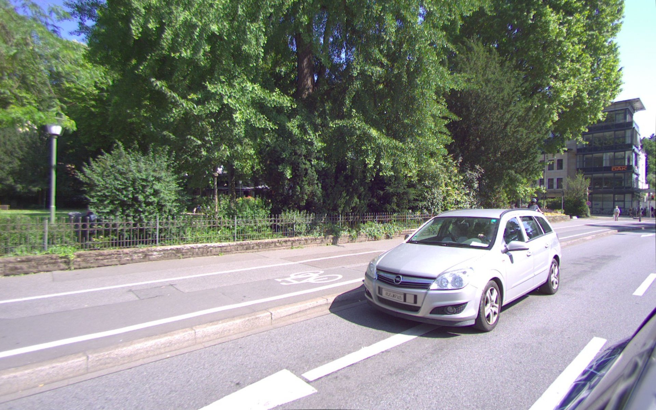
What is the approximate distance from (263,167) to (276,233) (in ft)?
9.03

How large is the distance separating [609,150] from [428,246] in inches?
2677

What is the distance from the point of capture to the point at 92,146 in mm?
48422

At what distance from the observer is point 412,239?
5.59 metres

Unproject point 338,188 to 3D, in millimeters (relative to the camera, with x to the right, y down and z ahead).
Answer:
(527, -415, 11978)

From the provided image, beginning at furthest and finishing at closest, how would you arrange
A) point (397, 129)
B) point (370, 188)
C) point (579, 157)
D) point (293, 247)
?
point (579, 157) > point (370, 188) > point (397, 129) > point (293, 247)

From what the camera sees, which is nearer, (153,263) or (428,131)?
(153,263)

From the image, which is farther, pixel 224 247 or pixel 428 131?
pixel 428 131

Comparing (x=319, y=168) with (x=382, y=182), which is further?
(x=382, y=182)

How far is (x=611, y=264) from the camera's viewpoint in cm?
899

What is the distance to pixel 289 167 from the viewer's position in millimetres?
10959

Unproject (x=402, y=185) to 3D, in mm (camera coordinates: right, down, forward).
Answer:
(3487, -687, 15058)

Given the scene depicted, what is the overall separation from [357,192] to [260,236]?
4.22 meters

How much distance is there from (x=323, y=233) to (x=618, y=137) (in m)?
72.1

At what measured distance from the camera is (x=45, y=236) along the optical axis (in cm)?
781

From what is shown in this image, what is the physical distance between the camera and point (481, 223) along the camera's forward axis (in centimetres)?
695

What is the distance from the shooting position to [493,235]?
197 inches

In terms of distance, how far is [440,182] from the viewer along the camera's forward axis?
16899mm

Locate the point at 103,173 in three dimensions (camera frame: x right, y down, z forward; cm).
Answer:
(-519, -62, 800)

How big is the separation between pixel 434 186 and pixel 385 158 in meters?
6.72

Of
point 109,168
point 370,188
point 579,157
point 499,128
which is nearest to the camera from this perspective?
point 109,168

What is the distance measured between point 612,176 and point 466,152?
196ft

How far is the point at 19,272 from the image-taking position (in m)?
6.28
